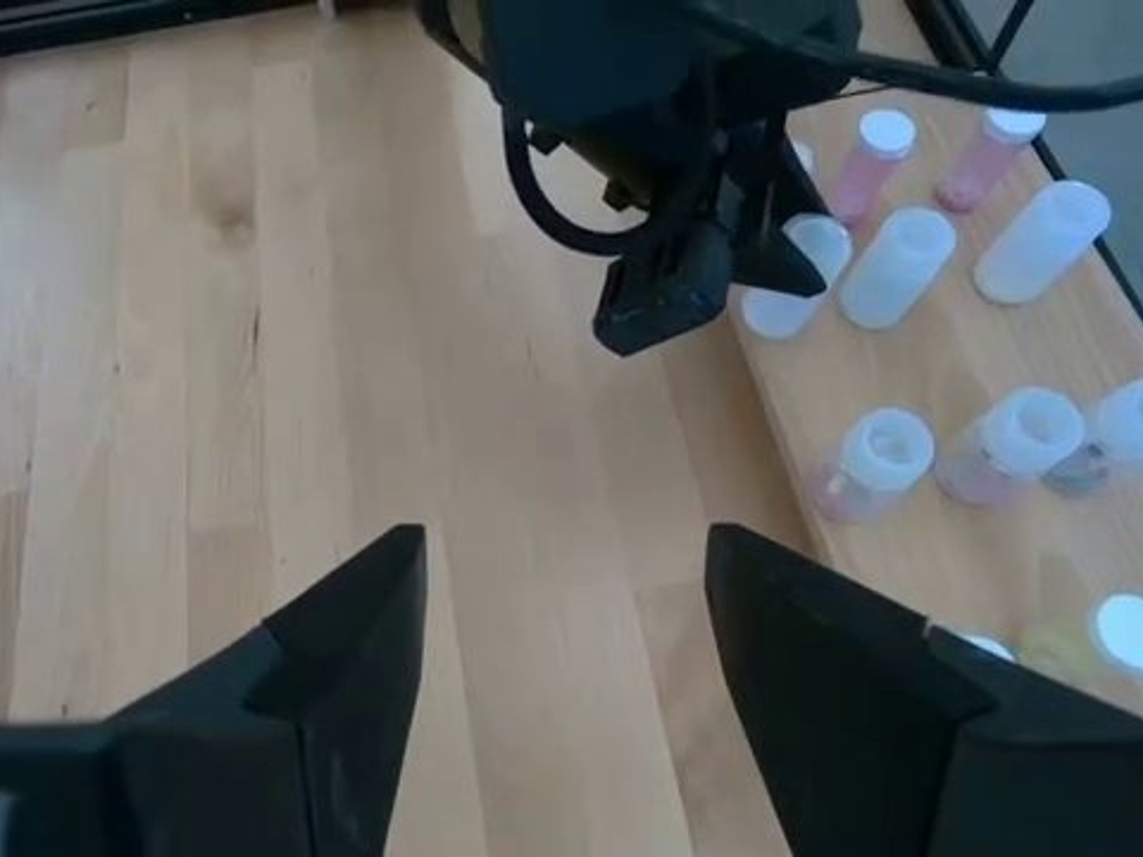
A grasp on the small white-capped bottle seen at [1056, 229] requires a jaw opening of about 0.033 metres.
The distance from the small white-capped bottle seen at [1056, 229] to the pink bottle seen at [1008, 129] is 0.058 metres.
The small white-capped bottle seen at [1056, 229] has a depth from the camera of 0.354 metres.
